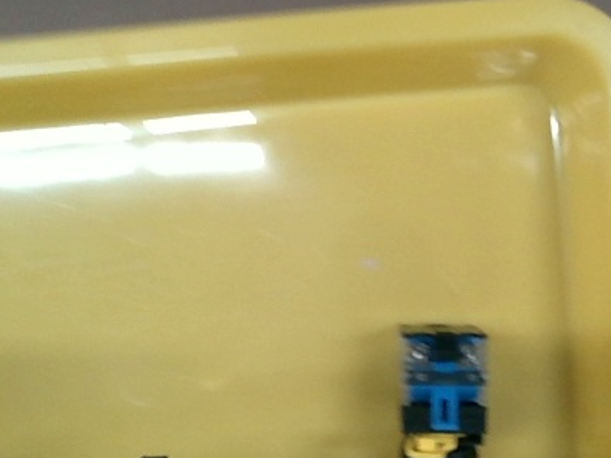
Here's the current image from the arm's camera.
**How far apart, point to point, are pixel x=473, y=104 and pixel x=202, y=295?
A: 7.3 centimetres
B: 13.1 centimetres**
B: 13.1 centimetres

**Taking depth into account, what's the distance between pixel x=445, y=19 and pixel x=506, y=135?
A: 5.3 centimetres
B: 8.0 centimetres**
A: 5.3 centimetres

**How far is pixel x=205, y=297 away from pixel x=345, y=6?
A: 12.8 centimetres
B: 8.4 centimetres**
A: 12.8 centimetres

